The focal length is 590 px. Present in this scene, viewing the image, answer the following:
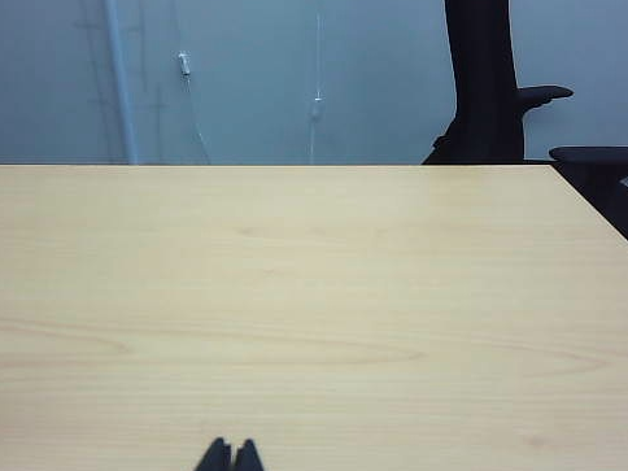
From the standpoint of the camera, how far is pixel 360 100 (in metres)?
1.804

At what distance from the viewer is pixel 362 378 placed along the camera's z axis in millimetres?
366

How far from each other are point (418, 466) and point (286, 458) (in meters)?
0.068

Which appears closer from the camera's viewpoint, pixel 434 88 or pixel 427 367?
pixel 427 367

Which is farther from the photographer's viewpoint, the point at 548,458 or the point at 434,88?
the point at 434,88

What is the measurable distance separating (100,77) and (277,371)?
1.670 m

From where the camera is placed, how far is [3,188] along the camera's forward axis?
0.652 metres

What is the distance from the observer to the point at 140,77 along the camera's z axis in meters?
1.800

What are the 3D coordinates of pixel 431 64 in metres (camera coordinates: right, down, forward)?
(0.345, -0.505, 1.757)

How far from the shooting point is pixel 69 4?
5.657 feet

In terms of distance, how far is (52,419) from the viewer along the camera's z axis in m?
0.333

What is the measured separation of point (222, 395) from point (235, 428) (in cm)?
2.9

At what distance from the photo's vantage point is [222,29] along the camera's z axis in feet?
5.719

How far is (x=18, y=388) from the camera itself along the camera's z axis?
0.356m

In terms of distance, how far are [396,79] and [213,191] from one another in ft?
4.128

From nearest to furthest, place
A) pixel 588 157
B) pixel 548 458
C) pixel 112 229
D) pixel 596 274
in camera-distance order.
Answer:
pixel 548 458 → pixel 596 274 → pixel 112 229 → pixel 588 157

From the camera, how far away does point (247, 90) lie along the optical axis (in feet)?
5.933

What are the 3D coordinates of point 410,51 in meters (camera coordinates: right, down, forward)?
(0.283, -0.540, 1.747)

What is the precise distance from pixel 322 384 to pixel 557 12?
1664mm

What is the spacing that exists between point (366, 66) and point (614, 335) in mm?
1478

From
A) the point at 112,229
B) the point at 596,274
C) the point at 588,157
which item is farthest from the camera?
the point at 588,157

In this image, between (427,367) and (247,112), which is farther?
(247,112)

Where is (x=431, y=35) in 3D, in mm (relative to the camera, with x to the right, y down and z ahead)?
(340, -579, 1731)
